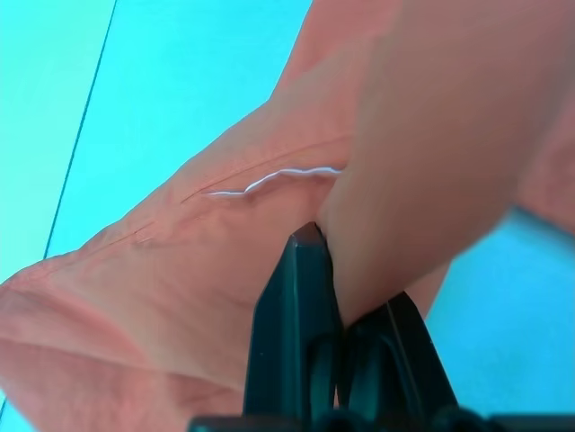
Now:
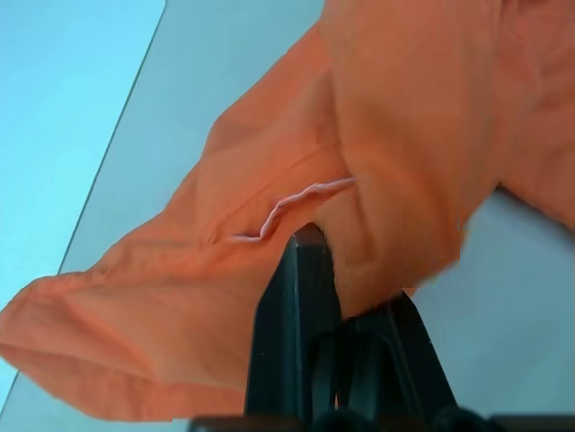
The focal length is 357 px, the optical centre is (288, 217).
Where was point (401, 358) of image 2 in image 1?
on the gripper
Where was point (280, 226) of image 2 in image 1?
hidden
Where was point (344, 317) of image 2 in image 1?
on the gripper
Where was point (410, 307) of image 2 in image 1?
on the gripper
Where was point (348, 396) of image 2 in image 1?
on the gripper
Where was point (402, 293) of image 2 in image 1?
on the gripper
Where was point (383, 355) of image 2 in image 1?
on the gripper
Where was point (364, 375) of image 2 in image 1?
on the gripper
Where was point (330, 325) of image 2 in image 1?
on the gripper
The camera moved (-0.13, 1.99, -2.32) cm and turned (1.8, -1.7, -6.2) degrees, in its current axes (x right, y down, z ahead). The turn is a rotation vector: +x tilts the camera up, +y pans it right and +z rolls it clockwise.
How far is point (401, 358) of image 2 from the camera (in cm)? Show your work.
In image 1: it moves with the camera, so can't triangulate
Estimated depth ≈ 6.0 cm
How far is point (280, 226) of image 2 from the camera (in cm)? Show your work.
In image 1: hidden, so can't triangulate
Estimated depth ≈ 12.3 cm
